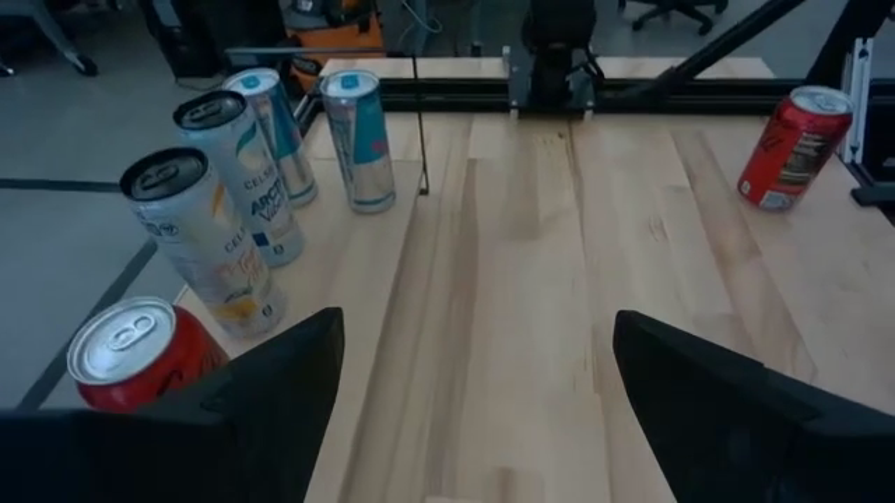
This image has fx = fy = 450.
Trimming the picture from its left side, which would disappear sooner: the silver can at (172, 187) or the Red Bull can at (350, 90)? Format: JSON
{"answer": "the silver can"}
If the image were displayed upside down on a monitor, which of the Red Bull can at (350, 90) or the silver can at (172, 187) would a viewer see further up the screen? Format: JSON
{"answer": "the silver can"}
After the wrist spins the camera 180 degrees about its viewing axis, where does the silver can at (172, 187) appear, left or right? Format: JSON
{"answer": "right"}
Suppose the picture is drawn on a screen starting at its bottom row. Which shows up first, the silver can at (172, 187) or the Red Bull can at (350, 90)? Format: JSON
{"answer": "the silver can"}
